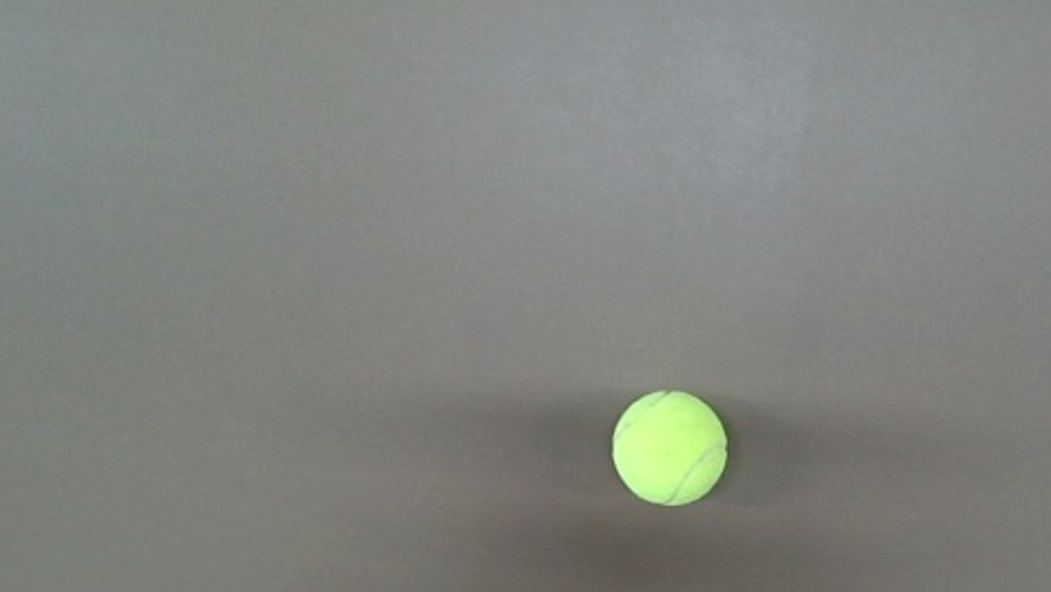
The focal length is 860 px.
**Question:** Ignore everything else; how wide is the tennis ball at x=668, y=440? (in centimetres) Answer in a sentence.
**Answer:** The true width of the tennis ball at x=668, y=440 is 6.4 cm.

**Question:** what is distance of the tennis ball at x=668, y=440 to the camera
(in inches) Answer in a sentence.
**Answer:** Along the camera's viewing axis, the tennis ball at x=668, y=440 is 18.8 in out.

